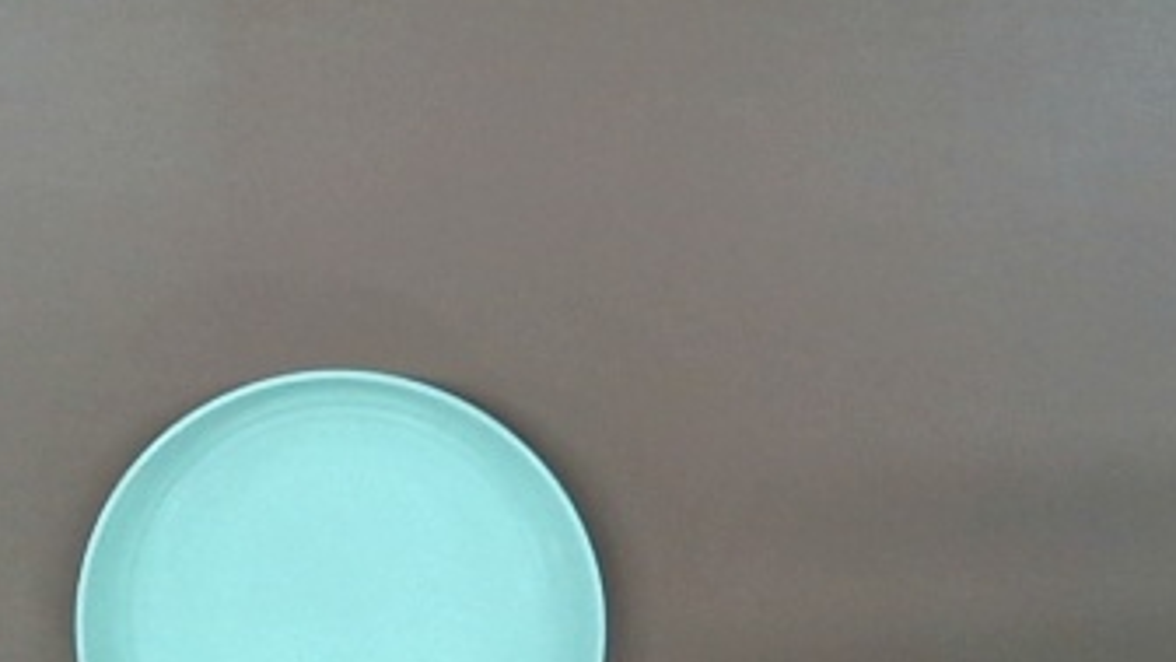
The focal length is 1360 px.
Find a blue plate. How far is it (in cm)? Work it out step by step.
Position in the image: (341, 583)
Edge pixels: (78, 626), (603, 626)
Size in the image = 603 − 78 = 525 px
Real size ≈ 19.7 cm
Depth = focal length × real size / size in the image = 1360 × 19.7 / 525 = 51.0 cm
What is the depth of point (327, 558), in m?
0.525
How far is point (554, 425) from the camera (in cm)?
52.4
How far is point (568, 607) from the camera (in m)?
0.516
